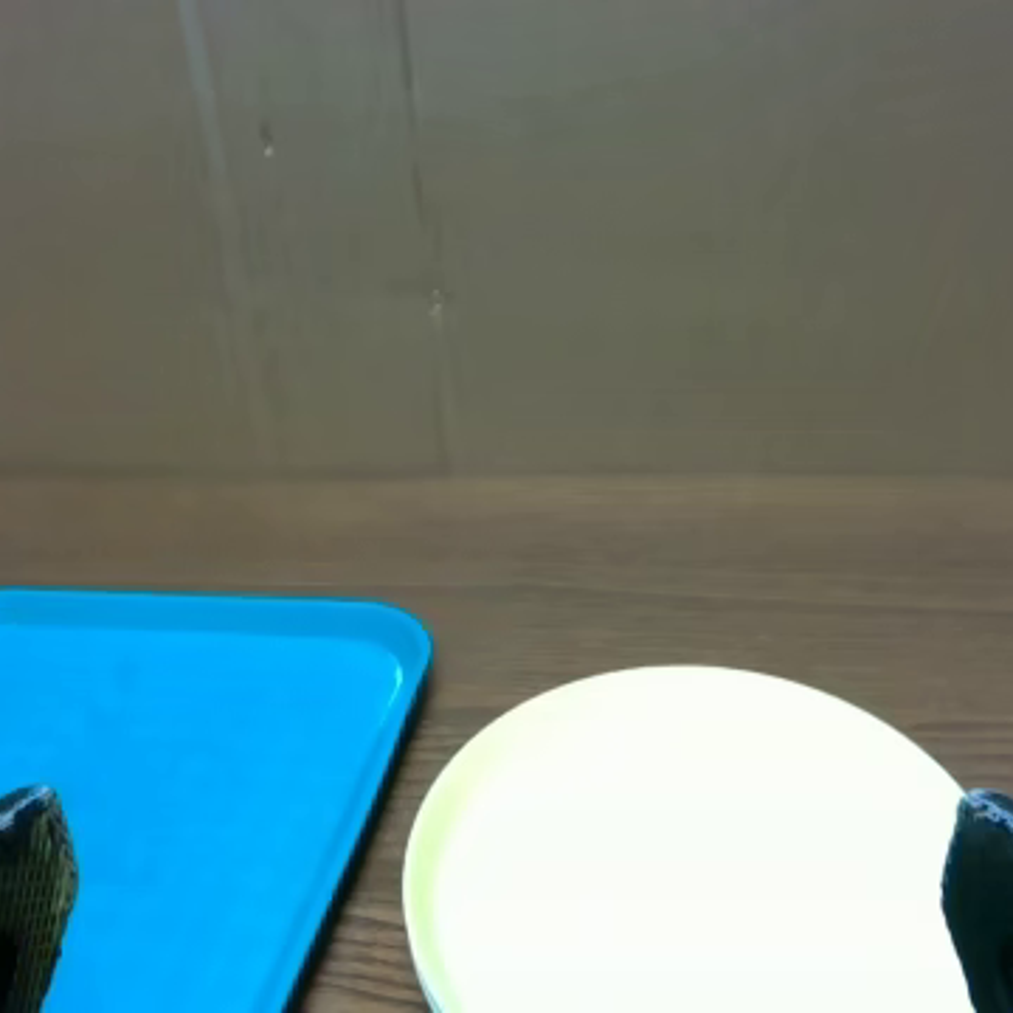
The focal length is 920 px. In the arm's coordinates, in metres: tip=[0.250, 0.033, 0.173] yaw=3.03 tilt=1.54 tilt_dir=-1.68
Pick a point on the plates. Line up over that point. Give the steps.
Plates: pixel (696, 828)
Going straight down, the gripper lands: below the picture
Error right in the picture ≈ 0.053 m
Error up in the picture ≈ 0.172 m
Picture right, in the arm's axes = (cos(yaw), sin(yaw)) = (cos(3.03), sin(3.03)) = (-0.994, 0.111)
Picture up, in the arm's axes = (-sin(yaw), cos(yaw)) = (-0.111, -0.994)
Move = error right × picture right + error up × picture up = 0.053 × (-0.994, 0.111) + 0.172 × (-0.111, -0.994) = (-0.072, -0.165) m
New position = tip + move = (0.250, 0.033) + (-0.072, -0.165) = (0.178, -0.132) m
Length of the move = √((-0.072)² + (-0.165)²) = 0.180 m
Already lined up (within 0.02 m)? 0.180 ≥ 0.02, so no
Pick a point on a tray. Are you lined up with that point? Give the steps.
Tray: pixel (63, 761)
Going straight down, the gripper lands: below the picture
Error right in the picture ≈ -0.208 m
Error up in the picture ≈ 0.234 m
Picture right, in the arm's axes = (cos(yaw), sin(yaw)) = (cos(3.03), sin(3.03)) = (-0.994, 0.111)
Picture up, in the arm's axes = (-sin(yaw), cos(yaw)) = (-0.111, -0.994)
Move = error right × picture right + error up × picture up = -0.208 × (-0.994, 0.111) + 0.234 × (-0.111, -0.994) = (0.181, -0.256) m
New position = tip + move = (0.250, 0.033) + (0.181, -0.256) = (0.431, -0.223) m
Length of the move = √(0.181² + (-0.256)²) = 0.314 m
Lined up (within 0.02 m)? 0.314 ≥ 0.02, so no
